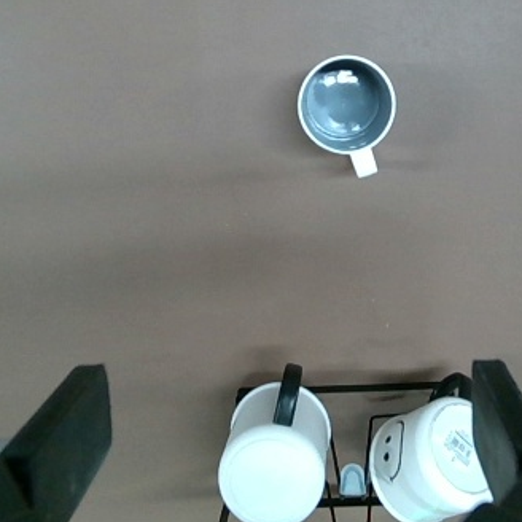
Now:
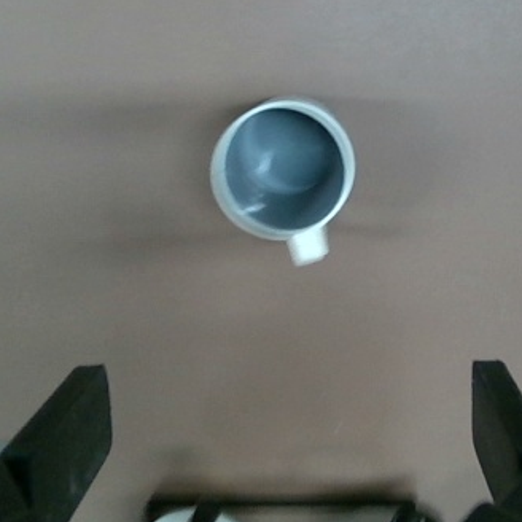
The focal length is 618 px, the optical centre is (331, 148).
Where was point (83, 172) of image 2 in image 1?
[187, 127]
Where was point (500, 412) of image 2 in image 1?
on the gripper
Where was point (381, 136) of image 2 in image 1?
[412, 90]
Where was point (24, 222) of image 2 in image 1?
[142, 167]
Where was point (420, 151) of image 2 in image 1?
[442, 101]
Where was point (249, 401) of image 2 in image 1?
[316, 306]
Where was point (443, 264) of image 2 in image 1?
[463, 190]
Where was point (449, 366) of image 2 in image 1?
[472, 272]
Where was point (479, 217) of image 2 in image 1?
[490, 151]
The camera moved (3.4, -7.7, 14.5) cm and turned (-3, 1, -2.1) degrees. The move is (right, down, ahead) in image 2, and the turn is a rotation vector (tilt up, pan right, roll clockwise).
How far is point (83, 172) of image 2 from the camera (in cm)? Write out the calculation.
Match in image 1: (187, 127)
Lens distortion: small
With the camera's turn undone = (187, 127) rotated by (3, -1, 2.1) degrees = (177, 89)
Parallax in x = 177 - 83 = 94 px
Pixels from centre = 177 - 331 = -154 px
Depth = (focal length * move right - pixels from centre * move ahead) / parallax = (618 * 3.4 - (-154) * 14.5) / 94 = (2101.2 - (-2233)) / 94 = 4334.2 / 94 = 46.1 cm
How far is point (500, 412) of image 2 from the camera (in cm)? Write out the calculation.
Match in image 1: it moves with the camera, so can't triangulate
Depth by eye ≈ 12.2 cm
